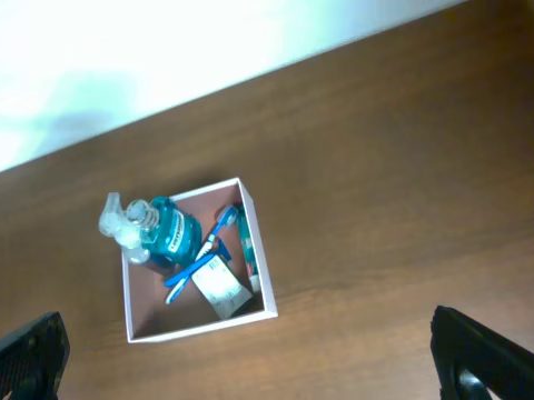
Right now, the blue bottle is 40.4 cm from the gripper tips.
